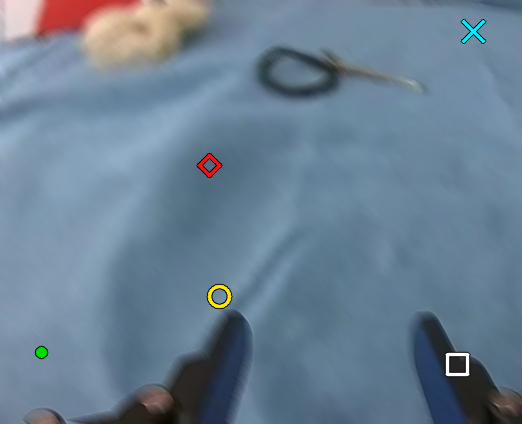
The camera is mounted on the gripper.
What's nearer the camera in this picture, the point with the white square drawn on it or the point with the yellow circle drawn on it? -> point with the white square drawn on it
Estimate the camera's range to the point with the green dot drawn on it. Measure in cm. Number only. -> 17.4
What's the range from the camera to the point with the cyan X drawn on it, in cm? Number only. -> 32.7
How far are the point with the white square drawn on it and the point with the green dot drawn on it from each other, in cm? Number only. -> 19.0
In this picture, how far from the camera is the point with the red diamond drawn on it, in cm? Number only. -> 23.4
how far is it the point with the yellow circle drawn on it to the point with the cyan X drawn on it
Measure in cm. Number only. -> 35.0
